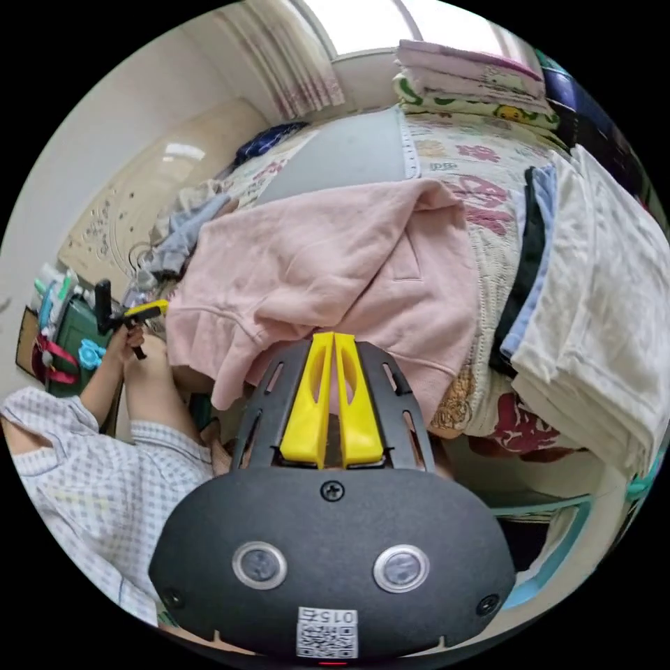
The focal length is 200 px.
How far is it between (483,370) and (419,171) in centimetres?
56.5

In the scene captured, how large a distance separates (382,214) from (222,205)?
0.871 m

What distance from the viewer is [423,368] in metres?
0.237

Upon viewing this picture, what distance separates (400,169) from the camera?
436mm

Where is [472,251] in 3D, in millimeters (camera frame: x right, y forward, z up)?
(251, 279, 157)

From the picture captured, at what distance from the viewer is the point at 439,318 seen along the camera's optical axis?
0.241 metres

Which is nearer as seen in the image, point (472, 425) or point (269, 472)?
point (269, 472)

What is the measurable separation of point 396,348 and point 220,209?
3.281ft

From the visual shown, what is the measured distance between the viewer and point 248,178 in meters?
0.920

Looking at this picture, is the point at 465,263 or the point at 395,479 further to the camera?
the point at 465,263

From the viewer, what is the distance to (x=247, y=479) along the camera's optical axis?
46 millimetres

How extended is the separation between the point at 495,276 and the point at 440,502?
14.39 inches

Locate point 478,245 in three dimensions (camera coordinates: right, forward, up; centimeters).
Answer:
(28.2, 29.3, 18.2)

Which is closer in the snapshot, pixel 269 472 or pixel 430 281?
pixel 269 472

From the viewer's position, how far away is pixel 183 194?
902 millimetres

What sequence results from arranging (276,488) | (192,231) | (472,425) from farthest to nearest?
(192,231) → (472,425) → (276,488)

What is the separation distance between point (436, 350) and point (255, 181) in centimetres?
122.2

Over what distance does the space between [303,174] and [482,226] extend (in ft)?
2.012

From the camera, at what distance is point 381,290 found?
0.881ft

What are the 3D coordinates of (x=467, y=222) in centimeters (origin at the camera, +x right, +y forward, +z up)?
(29.1, 31.9, 25.0)

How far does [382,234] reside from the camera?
0.284 metres

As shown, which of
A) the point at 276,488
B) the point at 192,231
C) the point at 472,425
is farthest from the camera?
the point at 192,231

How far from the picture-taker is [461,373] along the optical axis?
0.250 metres
